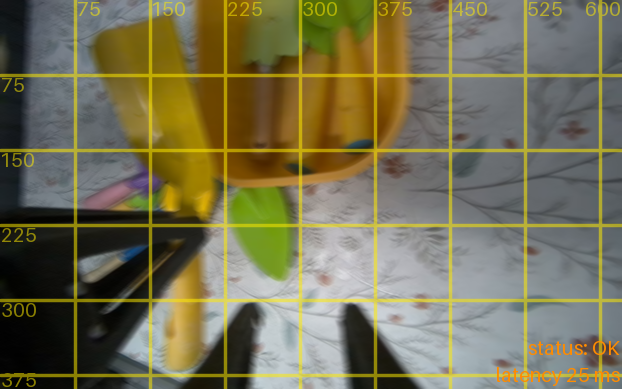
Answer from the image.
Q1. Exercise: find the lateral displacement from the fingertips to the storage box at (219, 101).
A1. 8 centimeters left.

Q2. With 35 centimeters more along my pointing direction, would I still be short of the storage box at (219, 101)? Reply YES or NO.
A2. NO.

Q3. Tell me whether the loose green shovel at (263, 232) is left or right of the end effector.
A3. Left.

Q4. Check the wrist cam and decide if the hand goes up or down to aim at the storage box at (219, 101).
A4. Up.

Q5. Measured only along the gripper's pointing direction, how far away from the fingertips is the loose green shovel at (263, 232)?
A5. 13 centimeters.

